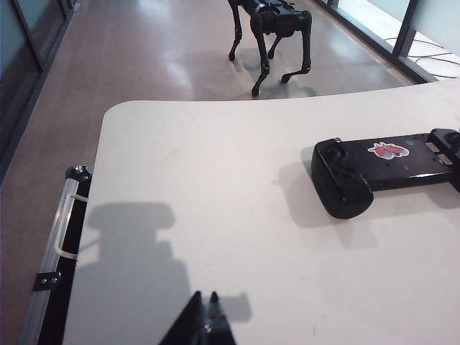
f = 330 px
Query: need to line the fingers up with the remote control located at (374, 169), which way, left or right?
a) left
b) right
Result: b
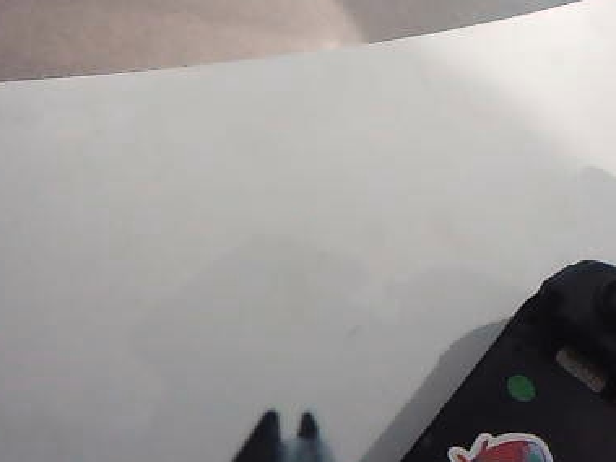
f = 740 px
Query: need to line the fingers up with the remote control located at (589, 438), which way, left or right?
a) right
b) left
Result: a
